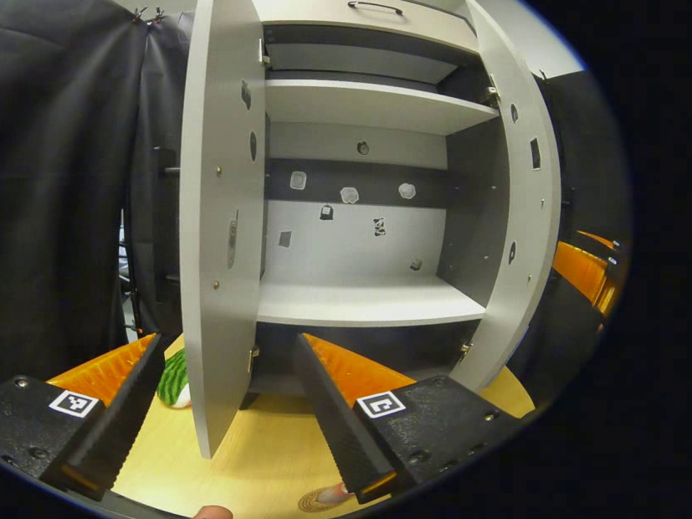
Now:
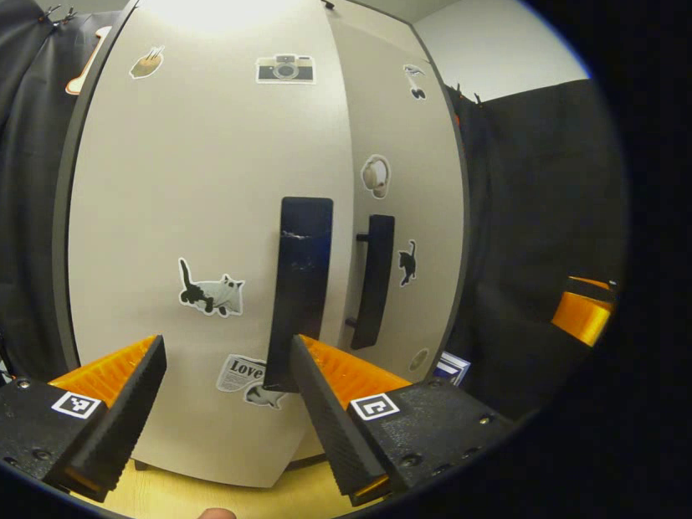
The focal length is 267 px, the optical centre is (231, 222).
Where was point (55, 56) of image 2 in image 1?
[162, 52]
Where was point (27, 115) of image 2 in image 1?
[153, 104]
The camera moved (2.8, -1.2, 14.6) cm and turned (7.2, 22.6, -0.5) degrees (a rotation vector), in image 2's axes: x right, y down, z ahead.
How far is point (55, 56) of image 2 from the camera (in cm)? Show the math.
Match in image 1: (162, 52)
Lens distortion: too large to triangulate
Depth ≈ 57.0 cm
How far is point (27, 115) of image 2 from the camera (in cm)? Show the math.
Match in image 1: (153, 104)
Lens distortion: too large to triangulate
Depth ≈ 53.9 cm
